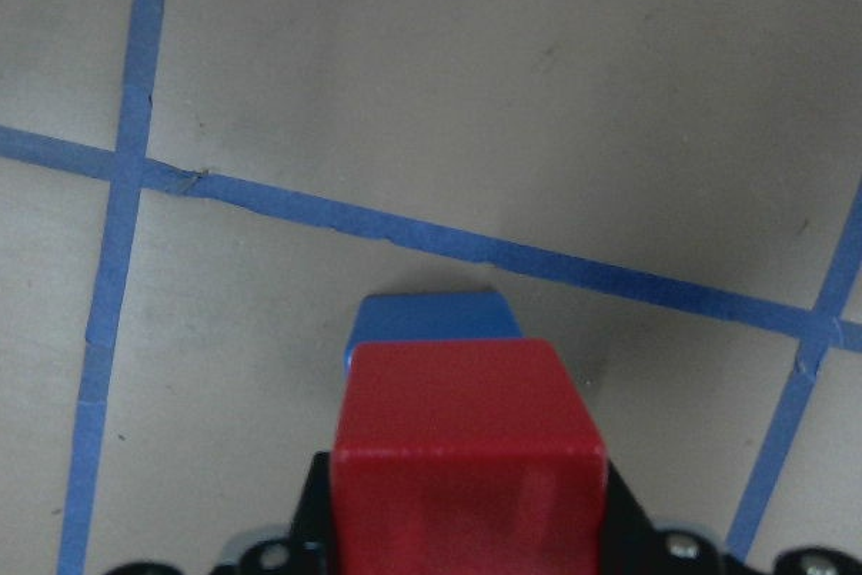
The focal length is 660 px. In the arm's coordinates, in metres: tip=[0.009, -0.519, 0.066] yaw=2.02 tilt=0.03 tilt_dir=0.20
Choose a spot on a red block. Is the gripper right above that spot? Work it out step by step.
Red block: pixel (470, 464)
Spot straight below the gripper: (457, 485)
Gap right in the image: about 0.000 m
Gap up in the image: about 0.023 m
Image right, in the arm's axes = (cos(yaw), sin(yaw)) = (cos(2.02), sin(2.02)) = (-0.434, 0.901)
Image up, in the arm's axes = (-sin(yaw), cos(yaw)) = (-0.901, -0.434)
Move = gap right * image right + gap up * image up = 0.000 * (-0.434, 0.901) + 0.023 * (-0.901, -0.434) = (-0.021, -0.010) m
Goal = tip + move = (0.009, -0.519) + (-0.021, -0.010) = (-0.012, -0.529) m
Length of the move = sqrt((-0.021)^2 + (-0.010)^2) = 0.023 m
Lined up (within 0.02 m)? 0.023 >= 0.02, so no
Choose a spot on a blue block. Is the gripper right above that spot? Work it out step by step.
Blue block: pixel (448, 314)
Spot straight below the gripper: (457, 485)
Gap right in the image: about 0.000 m
Gap up in the image: about 0.031 m
Image right, in the arm's axes = (cos(yaw), sin(yaw)) = (cos(2.02), sin(2.02)) = (-0.434, 0.901)
Image up, in the arm's axes = (-sin(yaw), cos(yaw)) = (-0.901, -0.434)
Move = gap right * image right + gap up * image up = 0.000 * (-0.434, 0.901) + 0.031 * (-0.901, -0.434) = (-0.028, -0.013) m
Goal = tip + move = (0.009, -0.519) + (-0.028, -0.013) = (-0.019, -0.532) m
Length of the move = sqrt((-0.028)^2 + (-0.013)^2) = 0.031 m
Lined up (within 0.02 m)? 0.031 >= 0.02, so no
